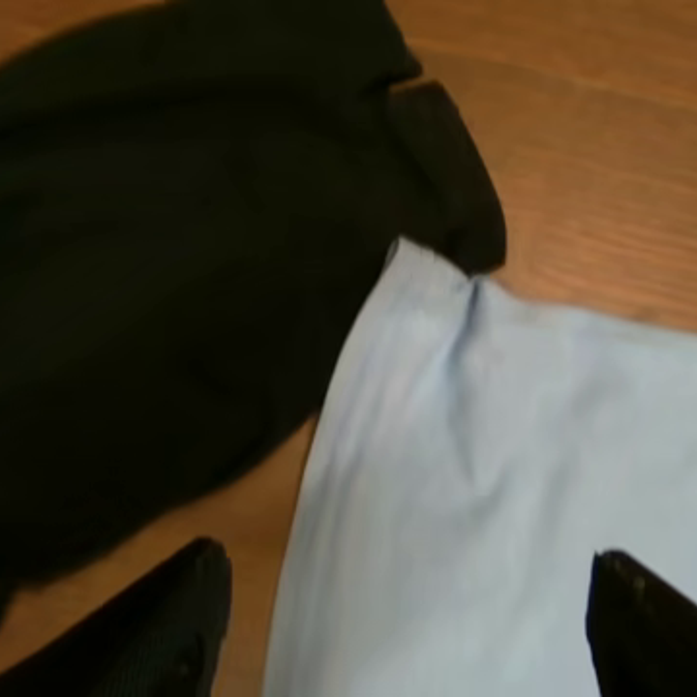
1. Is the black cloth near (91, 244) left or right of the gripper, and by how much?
Left by 11.1 centimeters
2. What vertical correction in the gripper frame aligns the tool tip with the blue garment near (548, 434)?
Down by 6.7 centimeters
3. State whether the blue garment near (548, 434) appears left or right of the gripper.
Right
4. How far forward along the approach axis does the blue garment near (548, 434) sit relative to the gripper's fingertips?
13.8 centimeters
